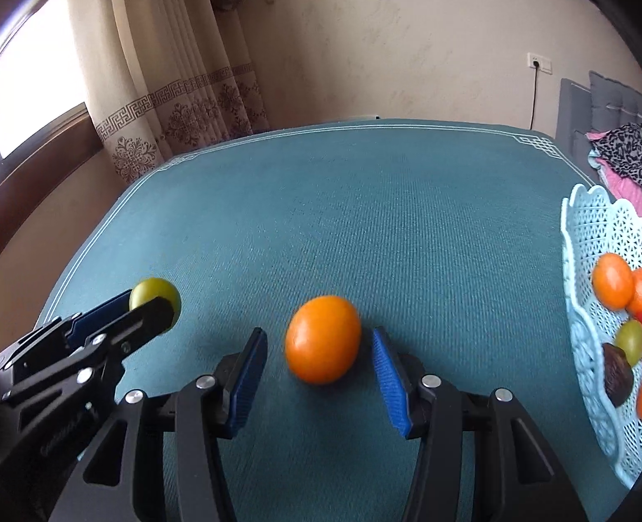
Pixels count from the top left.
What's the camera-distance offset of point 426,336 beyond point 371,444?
The difference in camera distance, point 426,336 minus point 371,444, is 3.2cm.
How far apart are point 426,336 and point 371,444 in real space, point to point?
The direct distance between point 426,336 and point 371,444 works out to 6.5cm.
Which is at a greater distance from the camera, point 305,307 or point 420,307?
Of the pair point 305,307 and point 420,307, the one farther out is point 420,307.
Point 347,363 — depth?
Relative to the camera, point 347,363 sits at a depth of 10.9cm.
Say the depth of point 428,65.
Point 428,65 has a depth from the camera of 88.7cm.
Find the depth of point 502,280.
Point 502,280 appears at a camera distance of 13.9cm.
